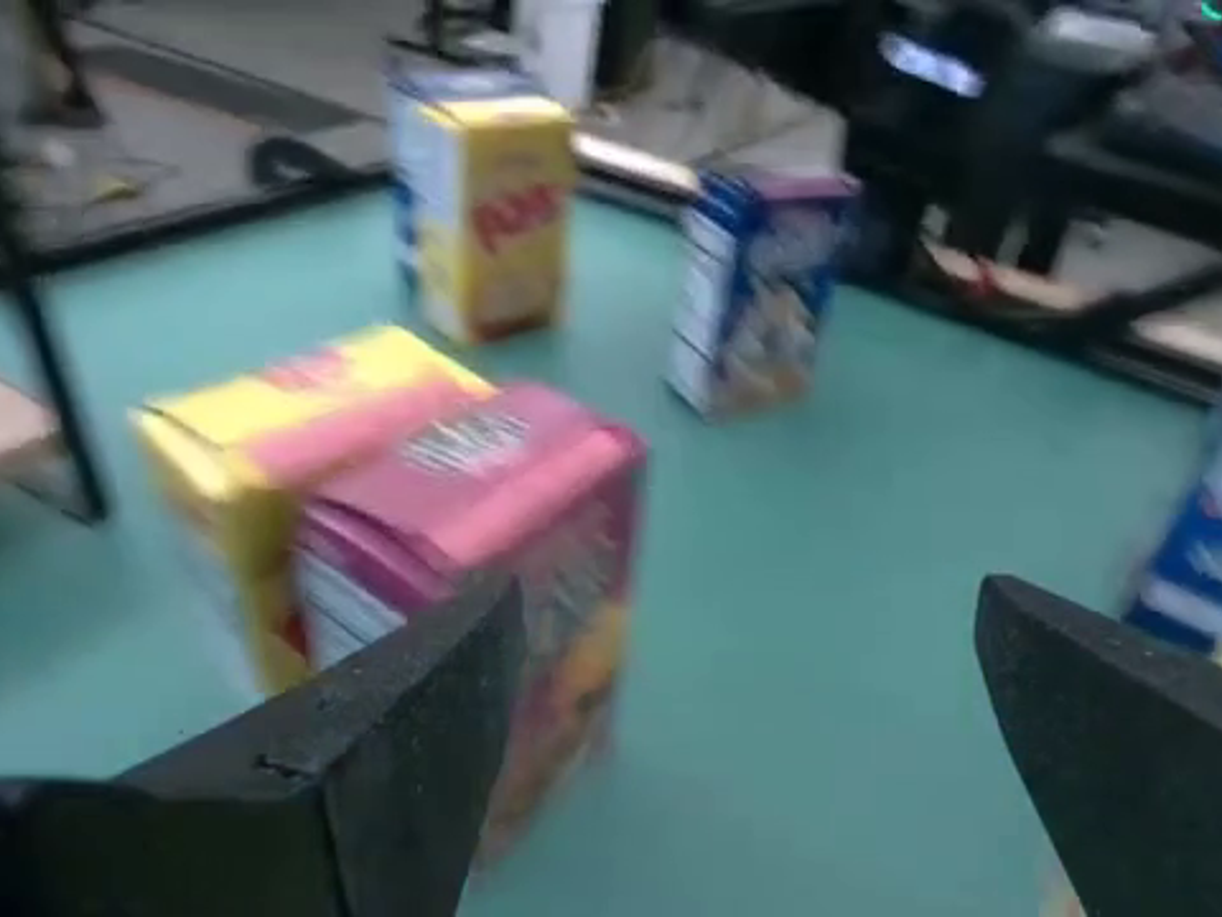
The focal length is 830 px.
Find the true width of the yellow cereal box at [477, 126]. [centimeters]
Probably around 9.7 cm.

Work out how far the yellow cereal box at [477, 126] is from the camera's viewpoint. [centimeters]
About 39.9 cm.

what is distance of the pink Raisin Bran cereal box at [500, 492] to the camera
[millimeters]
The depth is 176 mm.

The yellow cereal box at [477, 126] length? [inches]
5.7 in or so.

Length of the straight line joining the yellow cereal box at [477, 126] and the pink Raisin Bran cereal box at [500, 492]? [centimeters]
Around 28.7 cm, point to point.

